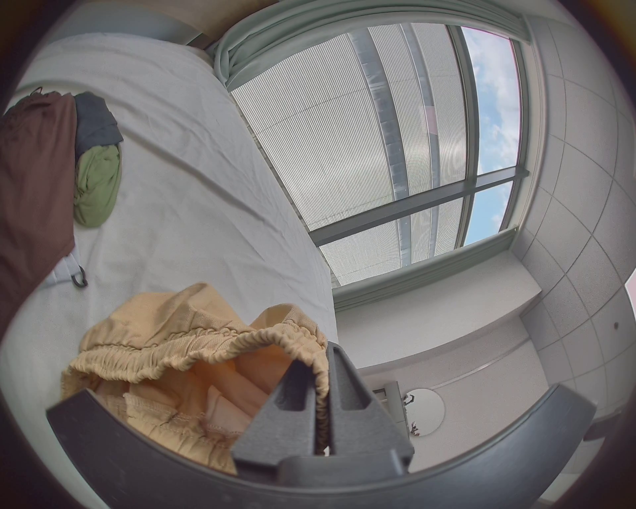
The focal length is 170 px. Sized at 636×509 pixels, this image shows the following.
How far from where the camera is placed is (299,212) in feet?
4.639

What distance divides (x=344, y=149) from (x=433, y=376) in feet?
9.042

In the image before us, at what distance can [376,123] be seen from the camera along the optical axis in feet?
3.080

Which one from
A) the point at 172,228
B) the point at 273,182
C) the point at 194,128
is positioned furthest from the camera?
the point at 273,182

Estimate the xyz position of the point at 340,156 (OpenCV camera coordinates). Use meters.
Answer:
(0.163, -0.698, 1.108)

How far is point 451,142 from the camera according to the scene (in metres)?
0.996

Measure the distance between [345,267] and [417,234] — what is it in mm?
814

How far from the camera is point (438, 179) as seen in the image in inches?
49.23

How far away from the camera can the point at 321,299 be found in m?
1.153

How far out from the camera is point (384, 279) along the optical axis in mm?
1801

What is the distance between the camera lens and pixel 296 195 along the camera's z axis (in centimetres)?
129.7

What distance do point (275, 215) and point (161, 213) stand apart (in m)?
0.611

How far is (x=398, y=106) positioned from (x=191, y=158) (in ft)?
4.090

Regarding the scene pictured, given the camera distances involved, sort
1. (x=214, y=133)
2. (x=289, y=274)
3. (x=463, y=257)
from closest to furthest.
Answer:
(x=214, y=133)
(x=289, y=274)
(x=463, y=257)

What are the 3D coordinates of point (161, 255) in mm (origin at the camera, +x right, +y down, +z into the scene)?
(-301, 2, 261)

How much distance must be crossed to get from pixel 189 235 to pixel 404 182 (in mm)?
1494

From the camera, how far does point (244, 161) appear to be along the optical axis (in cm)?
70.1

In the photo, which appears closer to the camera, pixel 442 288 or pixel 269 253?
pixel 269 253

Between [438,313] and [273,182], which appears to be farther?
[438,313]

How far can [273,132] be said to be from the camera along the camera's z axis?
950mm

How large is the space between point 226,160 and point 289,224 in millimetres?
526

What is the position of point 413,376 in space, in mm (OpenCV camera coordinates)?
(1287, 1626, 1780)

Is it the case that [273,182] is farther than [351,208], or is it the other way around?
[351,208]
